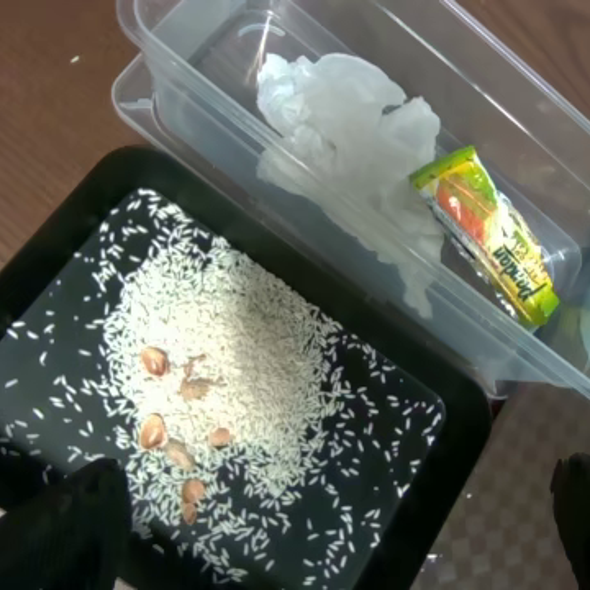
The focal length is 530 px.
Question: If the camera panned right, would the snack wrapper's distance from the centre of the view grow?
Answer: no

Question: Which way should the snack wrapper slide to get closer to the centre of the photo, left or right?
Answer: left

